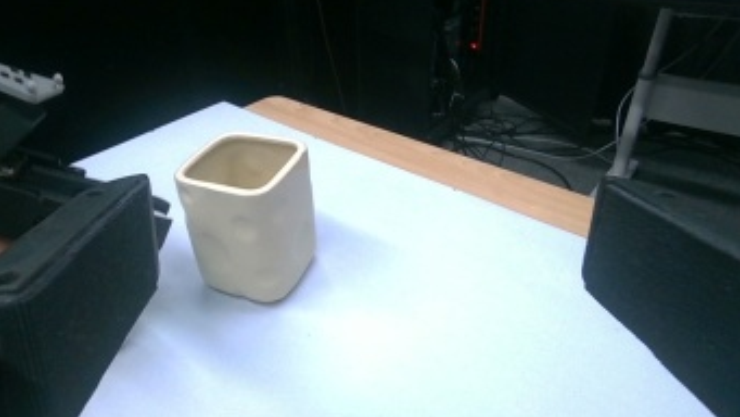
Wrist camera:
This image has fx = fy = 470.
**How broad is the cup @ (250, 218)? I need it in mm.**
98 millimetres

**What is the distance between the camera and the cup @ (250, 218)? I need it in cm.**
32 centimetres

